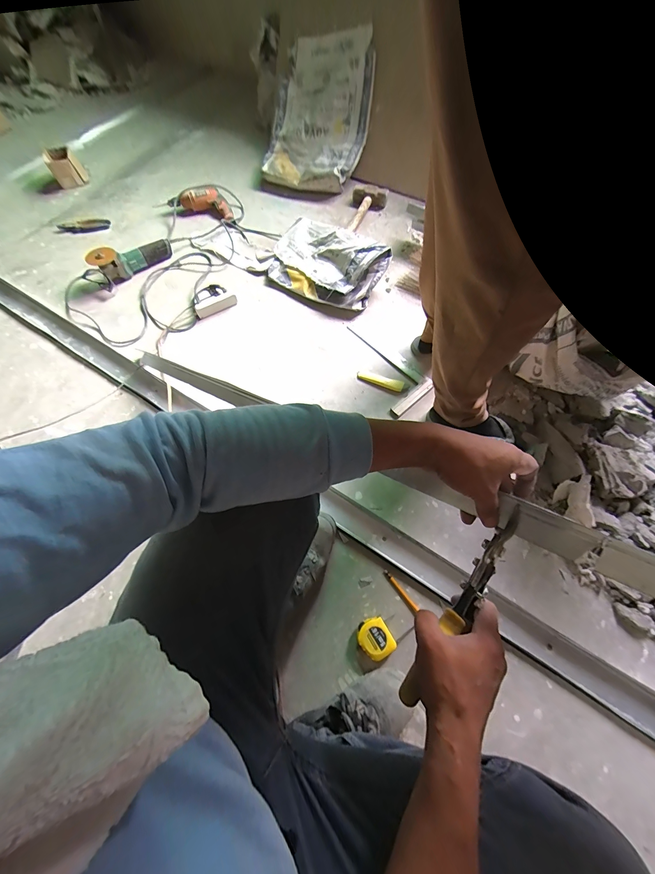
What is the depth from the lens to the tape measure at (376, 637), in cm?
63.1
